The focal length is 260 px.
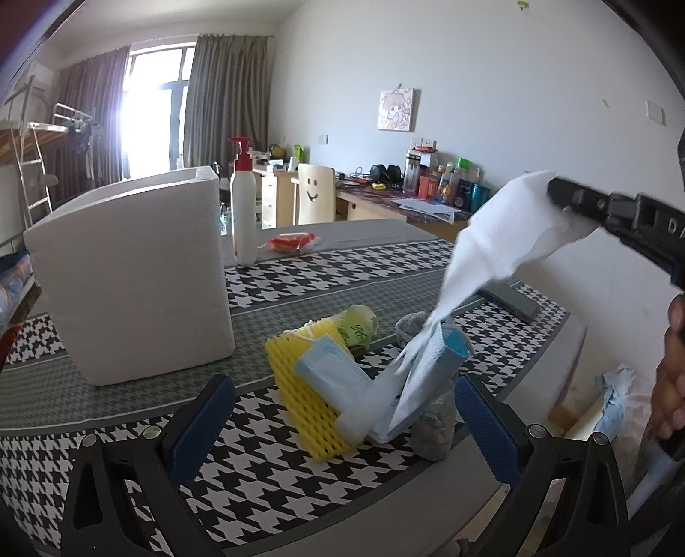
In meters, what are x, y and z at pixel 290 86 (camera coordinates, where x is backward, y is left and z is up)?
(-2.281, 0.626, 2.452)

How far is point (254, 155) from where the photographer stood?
2484 mm

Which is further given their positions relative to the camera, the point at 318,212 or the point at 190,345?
the point at 318,212

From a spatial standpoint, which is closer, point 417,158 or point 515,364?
point 515,364

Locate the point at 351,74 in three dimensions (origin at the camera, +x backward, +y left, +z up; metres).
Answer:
(-1.501, -0.056, 1.743)

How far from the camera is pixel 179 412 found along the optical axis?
0.226ft

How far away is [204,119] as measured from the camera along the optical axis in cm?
250.1

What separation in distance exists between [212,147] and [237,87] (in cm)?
93.2

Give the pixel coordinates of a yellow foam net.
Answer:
[304,399]

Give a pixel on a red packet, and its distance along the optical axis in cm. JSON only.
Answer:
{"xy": [291, 242], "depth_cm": 43.1}

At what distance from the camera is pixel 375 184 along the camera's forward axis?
1.28 m

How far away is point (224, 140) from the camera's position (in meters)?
2.81

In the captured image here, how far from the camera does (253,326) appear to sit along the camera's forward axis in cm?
27.1

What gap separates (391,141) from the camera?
1434 mm

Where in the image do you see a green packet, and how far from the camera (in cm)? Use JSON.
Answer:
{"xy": [359, 326], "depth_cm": 24.8}

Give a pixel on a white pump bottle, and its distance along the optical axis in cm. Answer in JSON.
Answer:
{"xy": [243, 214], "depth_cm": 34.7}

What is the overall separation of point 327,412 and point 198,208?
16.8 cm

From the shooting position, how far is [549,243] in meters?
0.11

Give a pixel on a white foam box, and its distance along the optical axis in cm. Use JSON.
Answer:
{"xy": [133, 274], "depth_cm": 14.2}

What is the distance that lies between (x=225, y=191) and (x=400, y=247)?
113.42 inches

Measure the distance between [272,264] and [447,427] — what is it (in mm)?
336

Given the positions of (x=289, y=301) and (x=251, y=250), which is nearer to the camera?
(x=289, y=301)
